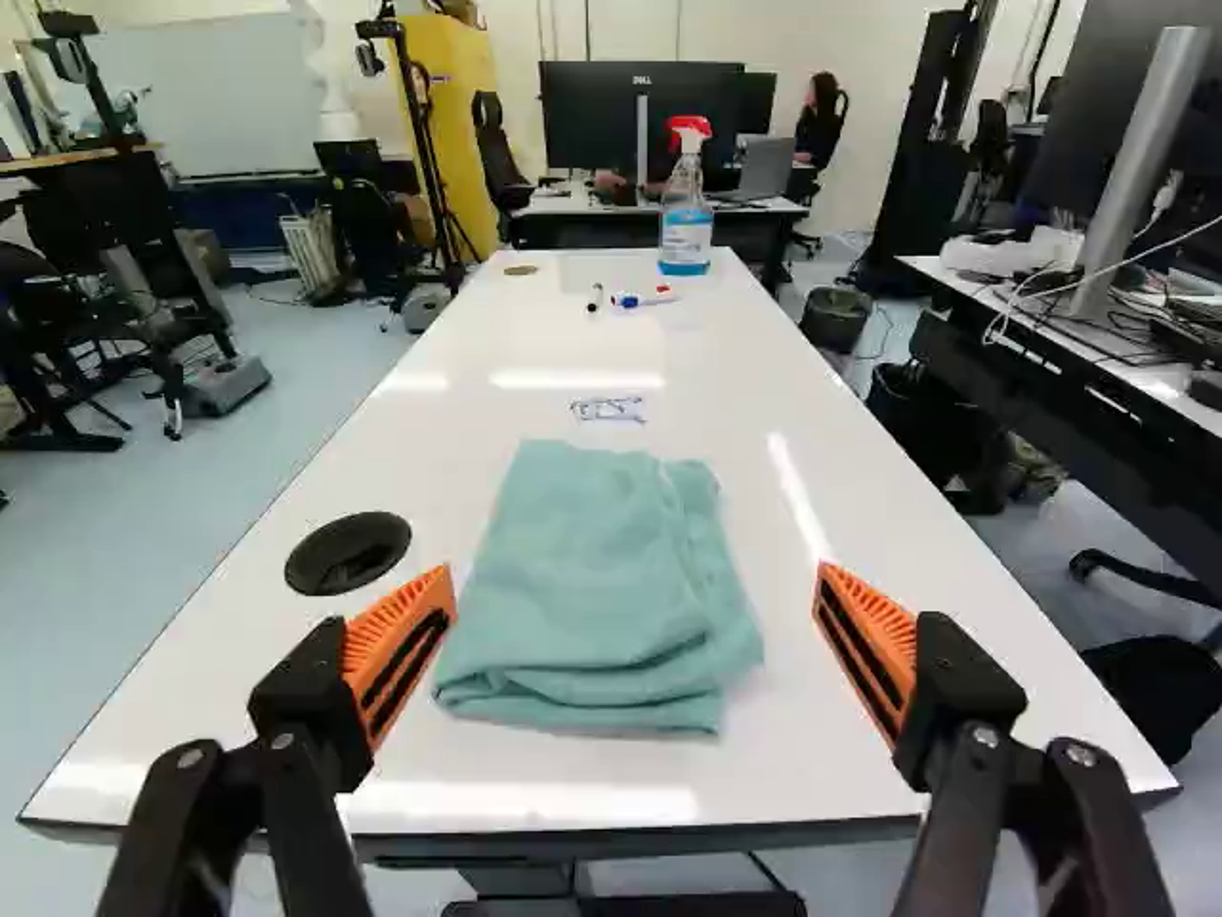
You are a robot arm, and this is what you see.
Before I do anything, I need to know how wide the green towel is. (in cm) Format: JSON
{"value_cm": 17.7}

